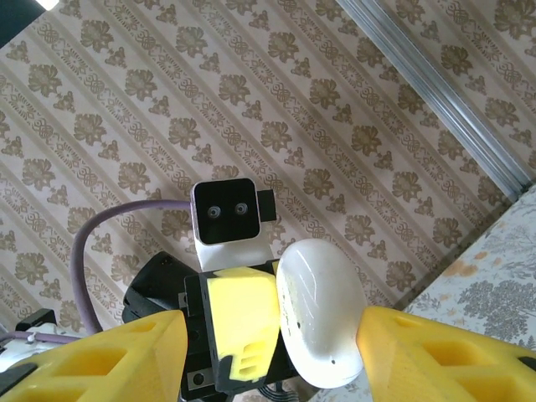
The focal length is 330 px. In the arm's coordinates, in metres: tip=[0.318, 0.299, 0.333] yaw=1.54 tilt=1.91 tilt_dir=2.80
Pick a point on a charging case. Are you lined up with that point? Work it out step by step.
Charging case: at (322, 301)
Spot straight below the gripper: (317, 374)
Gap right in the picture ≈ 0.015 m
Gap up in the picture ≈ 0.006 m
Picture right, in the arm's axes = (cos(yaw), sin(yaw)) = (cos(1.54), sin(1.54)) = (0.031, 1.000)
Picture up, in the arm's axes = (-sin(yaw), cos(yaw)) = (-1.000, 0.031)
Move = gap right × picture right + gap up × picture up = 0.015 × (0.031, 1.000) + 0.006 × (-1.000, 0.031) = (-0.006, 0.015) m
Target = tip + move = (0.318, 0.299) + (-0.006, 0.015) = (0.312, 0.314) m
Distance to move = √((-0.006)² + 0.015²) = 0.016 m
Lined up (within 0.02 m)? 0.016 < 0.02, so yes
